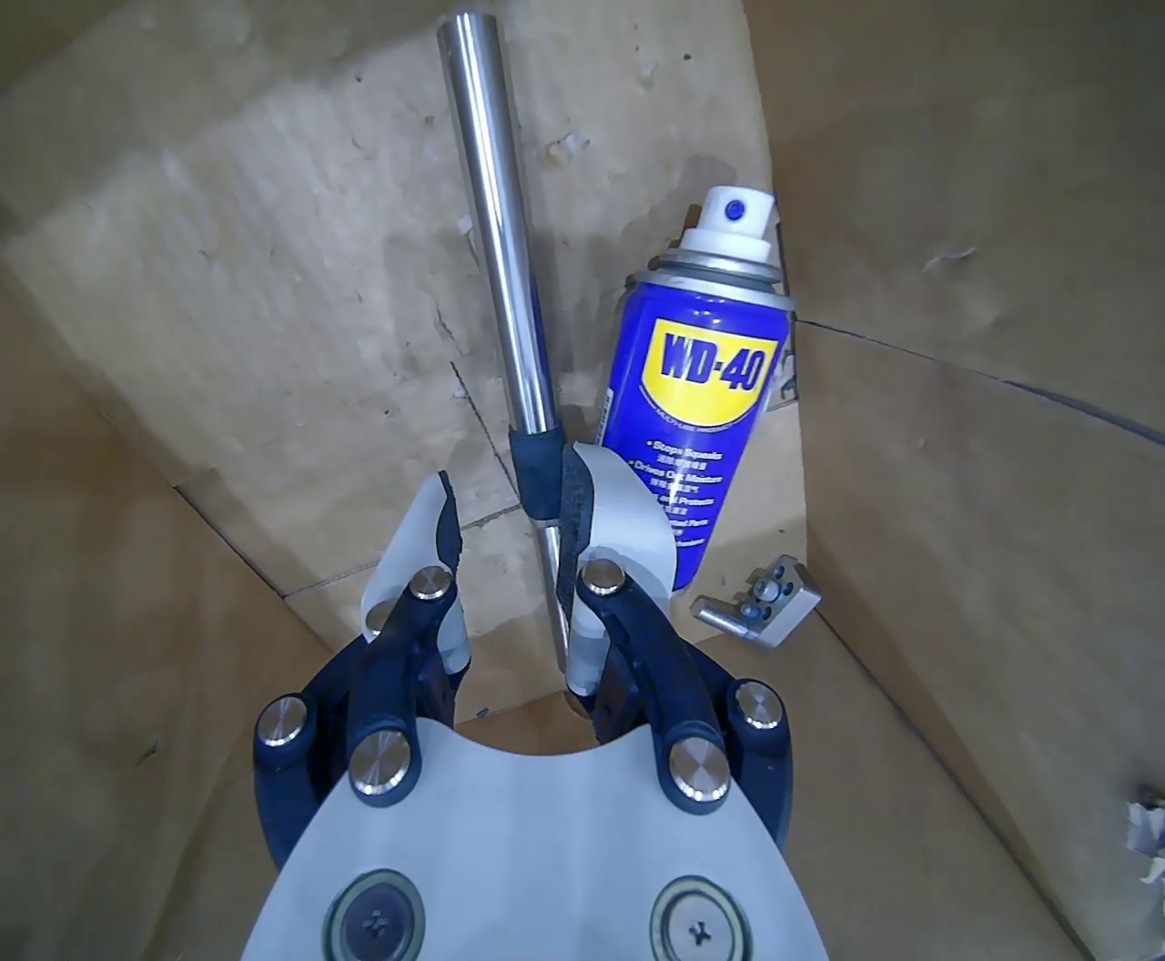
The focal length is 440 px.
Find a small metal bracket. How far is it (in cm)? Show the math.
Location: (778, 599)
Endpoints: (720, 629), (814, 583)
Apparent span = sqrt((814 - 720)^2 + (629 - 583)^2) = 105 px
True span ≈ 4.6 cm
Distance from the camera = focal length * true span / apparent span = 440 * 4.6 / 105 = 19.3 cm
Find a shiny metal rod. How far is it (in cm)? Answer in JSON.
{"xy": [471, 38], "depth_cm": 9.4}
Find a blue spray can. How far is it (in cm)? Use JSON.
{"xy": [705, 315], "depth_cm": 10.3}
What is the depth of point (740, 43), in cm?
10.9
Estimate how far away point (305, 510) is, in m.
0.165
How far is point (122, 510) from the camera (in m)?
0.132
